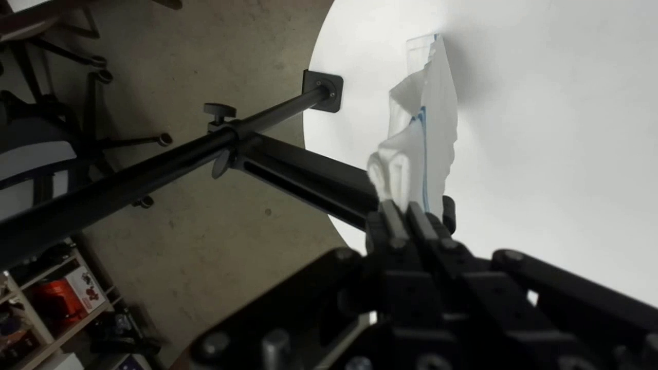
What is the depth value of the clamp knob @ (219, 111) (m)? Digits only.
0.44

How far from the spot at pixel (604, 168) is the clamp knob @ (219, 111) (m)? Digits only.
0.67

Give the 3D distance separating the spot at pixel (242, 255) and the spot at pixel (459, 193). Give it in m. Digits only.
1.46

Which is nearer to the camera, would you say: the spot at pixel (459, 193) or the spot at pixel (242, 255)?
spot at pixel (459, 193)

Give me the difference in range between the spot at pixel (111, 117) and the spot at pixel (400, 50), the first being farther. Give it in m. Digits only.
1.25

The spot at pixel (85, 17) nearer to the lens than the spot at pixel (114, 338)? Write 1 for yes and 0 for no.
1

